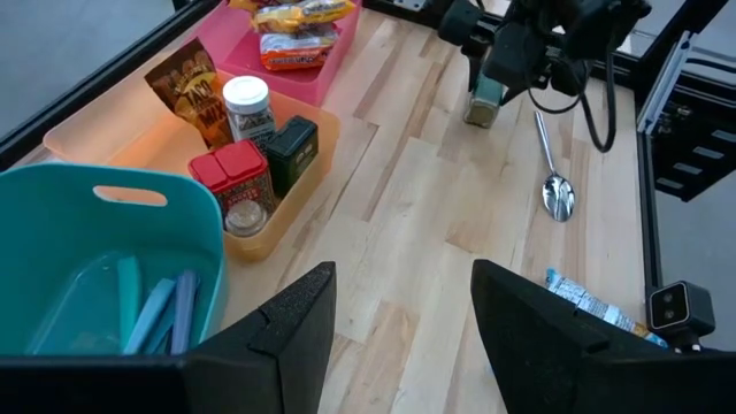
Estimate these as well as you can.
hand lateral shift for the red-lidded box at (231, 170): Left: 14.2 cm.
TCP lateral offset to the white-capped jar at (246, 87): Left: 13.8 cm.
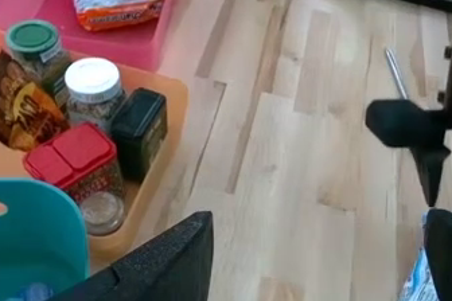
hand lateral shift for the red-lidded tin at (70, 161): Left: 18.5 cm.
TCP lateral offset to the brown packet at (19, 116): Left: 24.1 cm.
